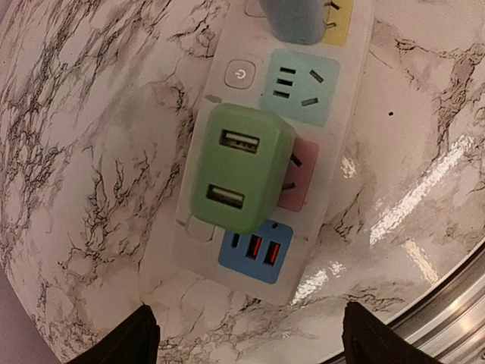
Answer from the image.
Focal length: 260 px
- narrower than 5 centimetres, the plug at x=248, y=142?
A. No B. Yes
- B
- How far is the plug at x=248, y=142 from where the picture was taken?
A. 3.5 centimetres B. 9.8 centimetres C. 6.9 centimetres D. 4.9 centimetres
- B
